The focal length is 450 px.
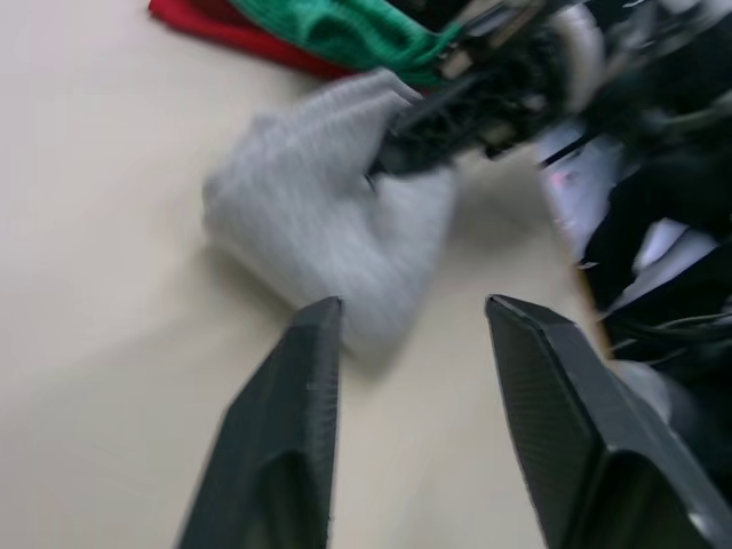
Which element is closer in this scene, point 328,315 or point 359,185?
point 328,315

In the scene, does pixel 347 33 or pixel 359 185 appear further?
pixel 347 33

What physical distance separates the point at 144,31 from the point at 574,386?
0.912 feet

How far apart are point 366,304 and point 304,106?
0.267 feet

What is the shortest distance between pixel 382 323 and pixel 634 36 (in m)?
0.18

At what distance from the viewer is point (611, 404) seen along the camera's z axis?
60 mm

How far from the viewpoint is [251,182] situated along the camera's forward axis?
0.462 feet

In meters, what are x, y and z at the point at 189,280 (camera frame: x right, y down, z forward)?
(-0.061, 0.002, 0.155)

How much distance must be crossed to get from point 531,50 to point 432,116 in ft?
0.16

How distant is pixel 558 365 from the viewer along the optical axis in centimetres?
6.5

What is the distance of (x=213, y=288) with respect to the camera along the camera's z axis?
15.6cm

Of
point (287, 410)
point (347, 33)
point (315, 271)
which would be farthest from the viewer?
point (347, 33)

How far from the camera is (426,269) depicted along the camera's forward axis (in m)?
0.17

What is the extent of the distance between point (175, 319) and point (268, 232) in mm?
41

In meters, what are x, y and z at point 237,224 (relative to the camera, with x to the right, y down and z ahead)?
(-0.041, -0.016, 0.143)

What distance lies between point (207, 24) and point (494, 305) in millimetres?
251

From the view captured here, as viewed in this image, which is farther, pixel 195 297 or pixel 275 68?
pixel 275 68

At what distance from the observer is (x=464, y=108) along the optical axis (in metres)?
0.19

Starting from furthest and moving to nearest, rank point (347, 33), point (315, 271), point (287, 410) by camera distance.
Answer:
point (347, 33)
point (315, 271)
point (287, 410)

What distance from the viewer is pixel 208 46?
25.3cm

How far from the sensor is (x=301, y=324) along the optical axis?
8.0 cm

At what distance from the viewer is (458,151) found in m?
0.20

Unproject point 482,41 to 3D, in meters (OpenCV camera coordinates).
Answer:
(0.050, -0.100, 0.192)
